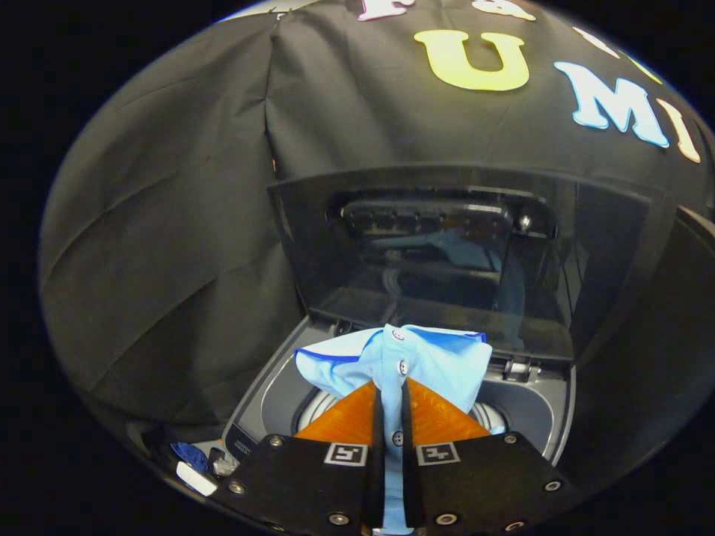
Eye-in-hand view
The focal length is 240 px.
Which has more distance from the camera: the surface at (462, 149) or the surface at (265, 259)? the surface at (265, 259)
So how far away from us is the surface at (478, 111) in this picture? No need to be exact. around 465 mm
Not the pixel distance, the real one: how far is the surface at (462, 149) from the surface at (478, 111)? No need to be exact. around 145 mm
In three-dimensional space, how far apart are the surface at (265, 259) and the surface at (476, 199)? No need to be exact. around 650 mm
Looking at this photo, what's the depth of the surface at (458, 214)? No need to be exact. around 180 mm
Range to the surface at (577, 141)? No need to be exact. around 365 mm
need distance the surface at (341, 453) to the surface at (458, 214)
No need to be exact. around 193 mm
How much distance separates the camera from the surface at (341, 453)? No need to be exact. around 62 mm
